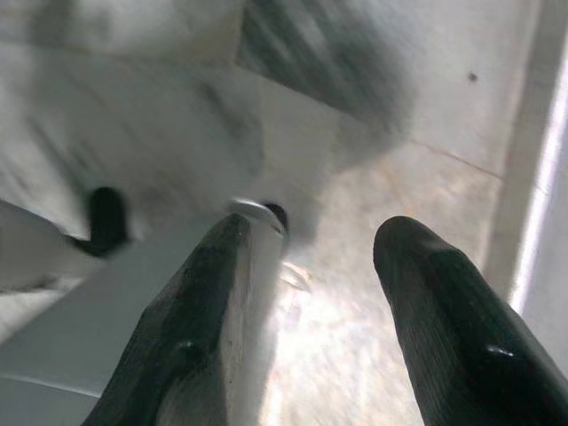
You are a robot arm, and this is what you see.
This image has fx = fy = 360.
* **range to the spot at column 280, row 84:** 603 mm
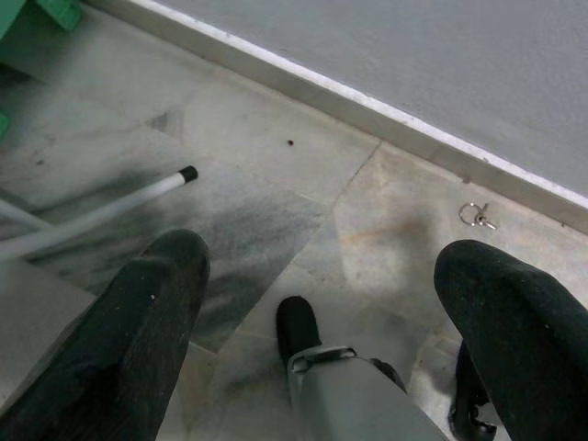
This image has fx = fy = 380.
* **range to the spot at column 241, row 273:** 667 mm
